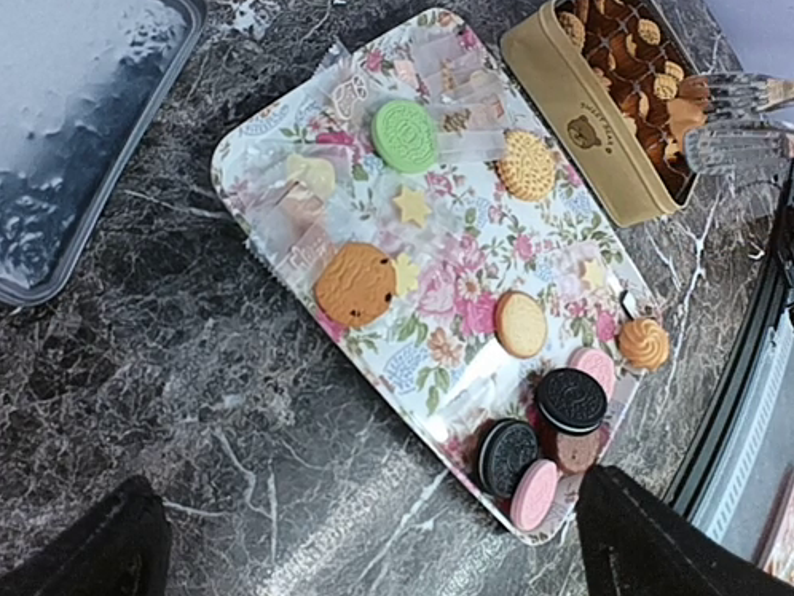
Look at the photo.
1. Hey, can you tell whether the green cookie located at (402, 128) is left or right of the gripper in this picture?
right
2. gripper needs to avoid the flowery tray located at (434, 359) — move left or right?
left
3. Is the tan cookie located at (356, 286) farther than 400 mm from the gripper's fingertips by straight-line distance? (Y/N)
N
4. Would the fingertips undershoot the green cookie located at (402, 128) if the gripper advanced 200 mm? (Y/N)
Y
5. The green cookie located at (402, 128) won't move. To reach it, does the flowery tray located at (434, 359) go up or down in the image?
up
